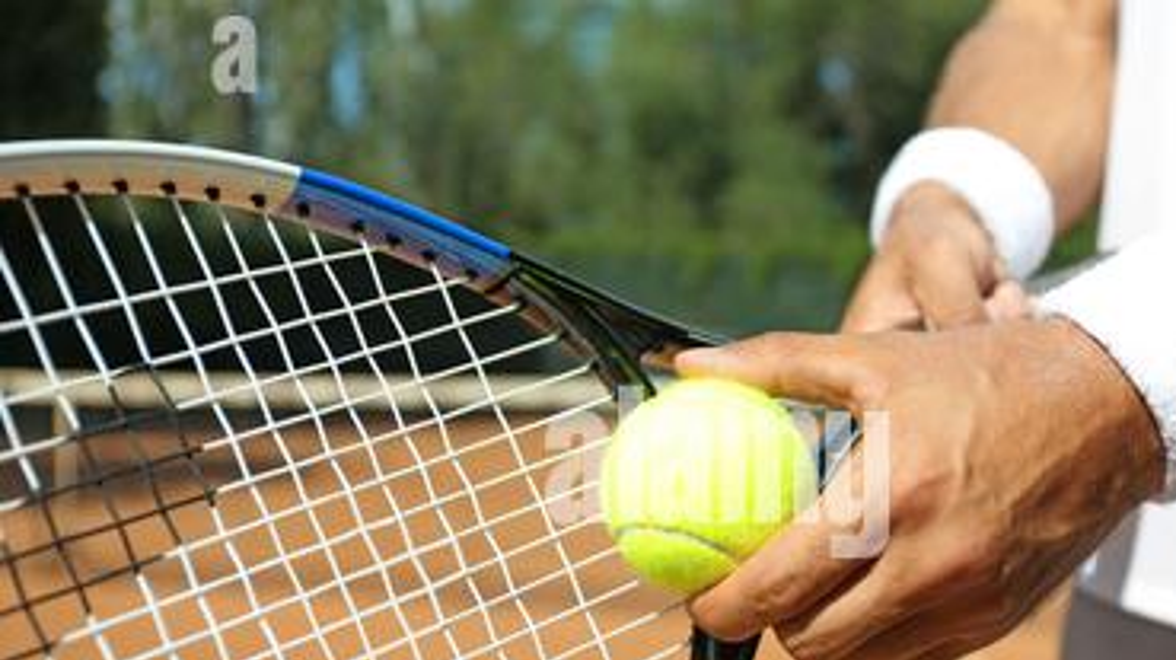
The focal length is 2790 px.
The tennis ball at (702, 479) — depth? 85.6 cm
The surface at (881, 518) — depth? 79.1 cm
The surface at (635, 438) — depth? 87.3 cm
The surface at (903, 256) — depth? 104.9 cm
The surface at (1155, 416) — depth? 81.7 cm
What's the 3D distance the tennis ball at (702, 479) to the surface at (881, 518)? 8.3 cm
